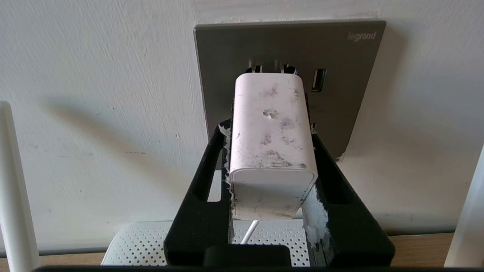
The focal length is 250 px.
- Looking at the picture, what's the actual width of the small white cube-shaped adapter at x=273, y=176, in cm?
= 2.9
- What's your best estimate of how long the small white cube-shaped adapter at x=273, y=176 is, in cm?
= 6.4
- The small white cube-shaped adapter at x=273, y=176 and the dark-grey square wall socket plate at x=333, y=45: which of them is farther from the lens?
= dark-grey square wall socket plate
